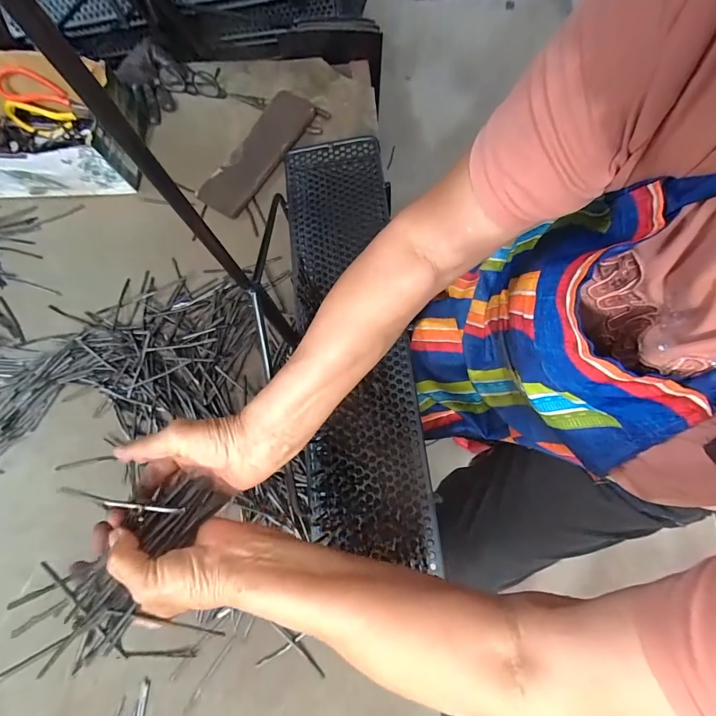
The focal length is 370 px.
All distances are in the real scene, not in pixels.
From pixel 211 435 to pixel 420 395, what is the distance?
1.084ft

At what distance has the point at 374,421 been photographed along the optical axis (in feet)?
1.473

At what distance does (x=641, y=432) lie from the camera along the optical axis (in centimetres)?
27.0

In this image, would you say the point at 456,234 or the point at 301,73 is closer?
the point at 456,234

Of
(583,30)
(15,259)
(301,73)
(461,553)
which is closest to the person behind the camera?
(583,30)

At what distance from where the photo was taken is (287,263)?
61.1 cm

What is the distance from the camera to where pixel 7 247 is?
63.7 cm

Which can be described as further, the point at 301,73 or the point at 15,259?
the point at 301,73

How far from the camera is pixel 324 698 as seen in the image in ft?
1.463

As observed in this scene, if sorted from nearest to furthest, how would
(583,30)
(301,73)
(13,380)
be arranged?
(583,30), (13,380), (301,73)

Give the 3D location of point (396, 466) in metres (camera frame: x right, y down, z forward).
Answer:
(0.045, 0.127, 0.432)

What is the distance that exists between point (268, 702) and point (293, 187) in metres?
0.676

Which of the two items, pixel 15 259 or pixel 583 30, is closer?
pixel 583 30

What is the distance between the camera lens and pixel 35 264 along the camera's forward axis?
63.0cm

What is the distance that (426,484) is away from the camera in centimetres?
42.4

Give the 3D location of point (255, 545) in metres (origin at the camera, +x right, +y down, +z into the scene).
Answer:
(-0.082, 0.151, 0.299)

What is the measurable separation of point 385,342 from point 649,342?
18.7 cm

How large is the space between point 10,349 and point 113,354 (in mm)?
173

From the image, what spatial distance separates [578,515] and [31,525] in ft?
2.351

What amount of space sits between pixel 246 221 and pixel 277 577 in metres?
0.546

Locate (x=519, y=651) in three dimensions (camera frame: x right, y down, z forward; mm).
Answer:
(103, 188, 237)

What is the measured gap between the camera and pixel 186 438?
11.98 inches

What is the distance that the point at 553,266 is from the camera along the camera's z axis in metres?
0.256
